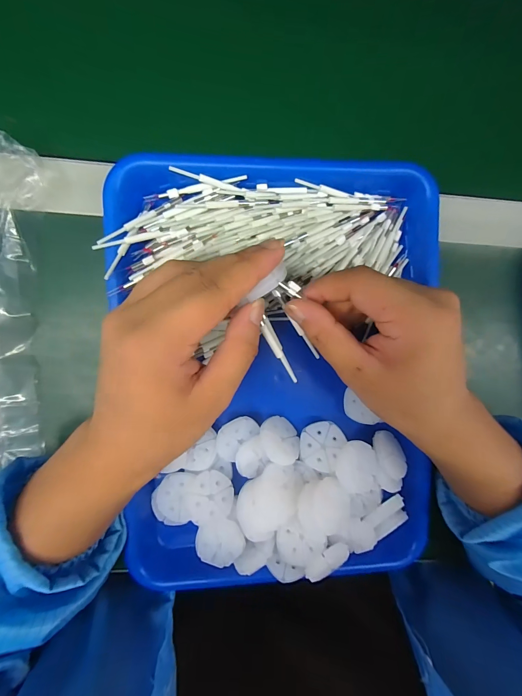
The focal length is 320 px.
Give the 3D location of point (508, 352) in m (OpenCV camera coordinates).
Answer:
(0.230, 0.003, 0.289)

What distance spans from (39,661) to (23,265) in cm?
27.4

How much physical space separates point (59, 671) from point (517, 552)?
1.044 feet

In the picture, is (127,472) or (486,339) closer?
(127,472)

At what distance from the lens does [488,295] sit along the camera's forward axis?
286 millimetres

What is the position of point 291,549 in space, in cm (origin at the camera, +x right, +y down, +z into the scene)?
(2.4, 15.6, 25.1)

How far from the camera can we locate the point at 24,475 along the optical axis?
223 mm

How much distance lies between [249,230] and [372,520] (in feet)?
0.815

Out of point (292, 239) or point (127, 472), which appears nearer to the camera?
point (127, 472)

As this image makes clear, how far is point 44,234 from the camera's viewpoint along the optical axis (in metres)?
0.245

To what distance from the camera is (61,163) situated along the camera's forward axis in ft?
0.784

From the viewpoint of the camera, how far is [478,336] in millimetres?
287

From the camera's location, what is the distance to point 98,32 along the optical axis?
1.781 ft

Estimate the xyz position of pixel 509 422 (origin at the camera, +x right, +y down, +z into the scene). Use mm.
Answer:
(200, 59, 253)

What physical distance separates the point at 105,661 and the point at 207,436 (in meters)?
0.156

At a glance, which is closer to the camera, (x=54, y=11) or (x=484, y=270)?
(x=484, y=270)

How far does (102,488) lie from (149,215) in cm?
18.3

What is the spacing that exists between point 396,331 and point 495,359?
185 millimetres

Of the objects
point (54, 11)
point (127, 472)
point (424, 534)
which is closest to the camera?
point (127, 472)

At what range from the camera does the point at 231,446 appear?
0.256 metres

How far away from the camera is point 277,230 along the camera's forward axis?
0.240 meters

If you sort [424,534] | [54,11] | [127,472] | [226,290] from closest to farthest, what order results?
1. [226,290]
2. [127,472]
3. [424,534]
4. [54,11]

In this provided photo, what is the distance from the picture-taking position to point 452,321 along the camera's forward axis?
16.6 cm
